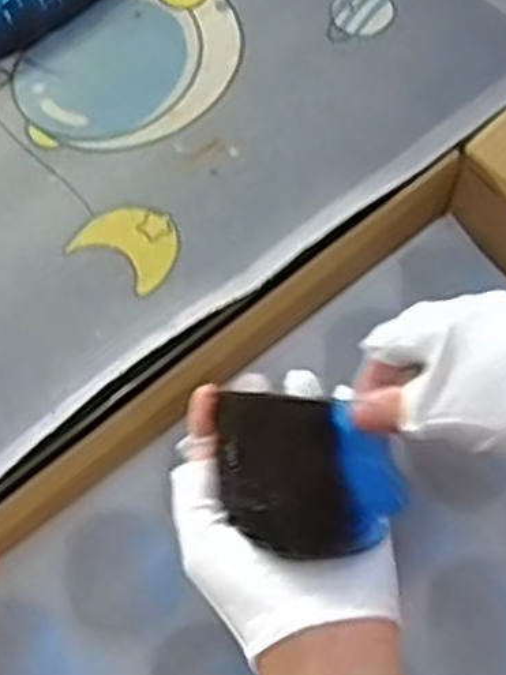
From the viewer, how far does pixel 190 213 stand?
1.723 ft

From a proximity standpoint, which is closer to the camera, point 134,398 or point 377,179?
point 134,398

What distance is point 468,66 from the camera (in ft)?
1.868

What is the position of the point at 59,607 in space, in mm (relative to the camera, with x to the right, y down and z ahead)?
(-101, 140, 490)

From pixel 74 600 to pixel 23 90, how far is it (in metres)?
0.304

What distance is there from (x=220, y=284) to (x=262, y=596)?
184 mm

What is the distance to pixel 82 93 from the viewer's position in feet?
1.850

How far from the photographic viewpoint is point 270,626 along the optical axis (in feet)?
1.218

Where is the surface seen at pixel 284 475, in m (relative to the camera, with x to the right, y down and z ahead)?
(0.013, 0.060, 0.419)

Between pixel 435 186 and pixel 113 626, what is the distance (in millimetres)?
300

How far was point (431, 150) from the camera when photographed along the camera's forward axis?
54.9 centimetres

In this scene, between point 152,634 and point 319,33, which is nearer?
point 152,634

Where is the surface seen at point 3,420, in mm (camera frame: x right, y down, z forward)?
(-128, 42, 474)

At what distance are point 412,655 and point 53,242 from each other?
0.944 ft

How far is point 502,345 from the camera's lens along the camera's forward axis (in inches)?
15.06

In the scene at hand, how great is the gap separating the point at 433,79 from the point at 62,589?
0.364 metres

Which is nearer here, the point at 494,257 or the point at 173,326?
the point at 173,326

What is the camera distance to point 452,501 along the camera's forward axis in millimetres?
524

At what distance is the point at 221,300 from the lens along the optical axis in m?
0.497

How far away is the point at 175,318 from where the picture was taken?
496mm

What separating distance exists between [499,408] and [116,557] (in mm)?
225
